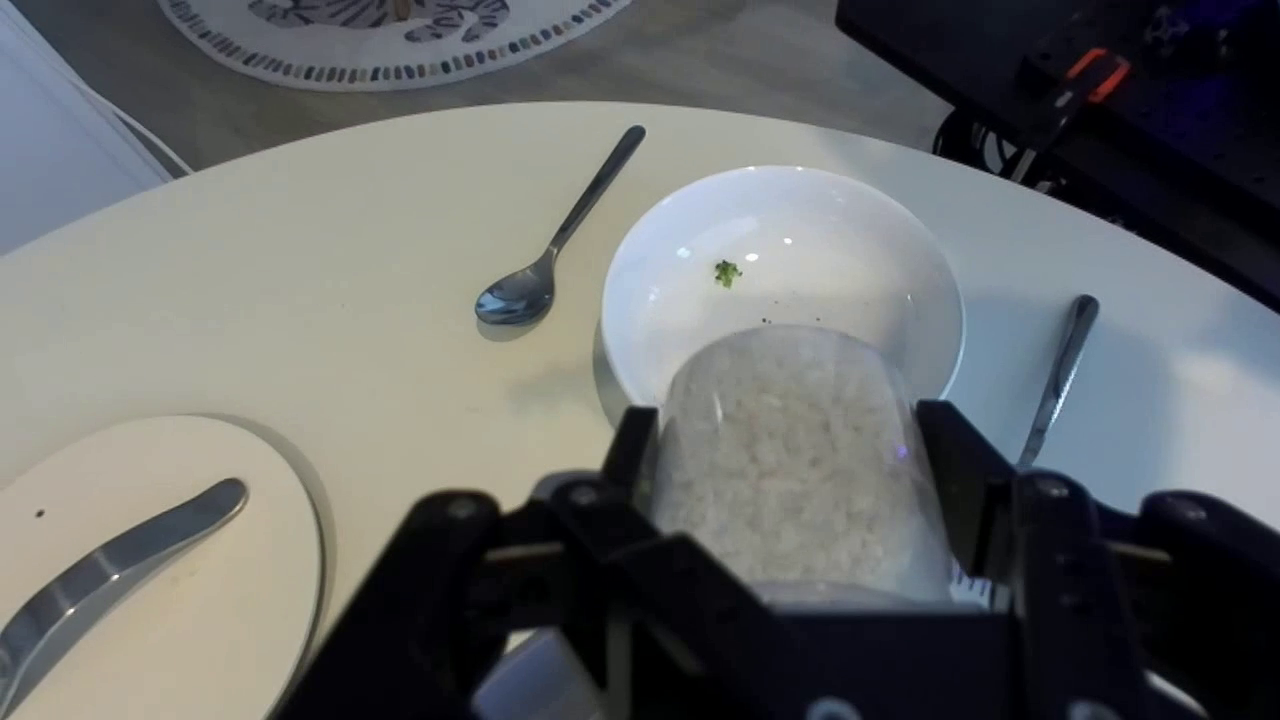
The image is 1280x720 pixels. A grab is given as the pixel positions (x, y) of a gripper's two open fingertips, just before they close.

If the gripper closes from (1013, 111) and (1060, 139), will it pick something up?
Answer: No

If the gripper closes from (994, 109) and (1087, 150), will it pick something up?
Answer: No

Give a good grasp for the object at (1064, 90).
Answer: [[1034, 91], [1082, 117]]

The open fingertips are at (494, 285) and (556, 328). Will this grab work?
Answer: Yes

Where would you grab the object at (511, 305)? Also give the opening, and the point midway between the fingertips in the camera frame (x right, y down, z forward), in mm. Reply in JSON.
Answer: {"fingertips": [[501, 265], [526, 351]], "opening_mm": 64, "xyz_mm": [-78, -33, 434]}

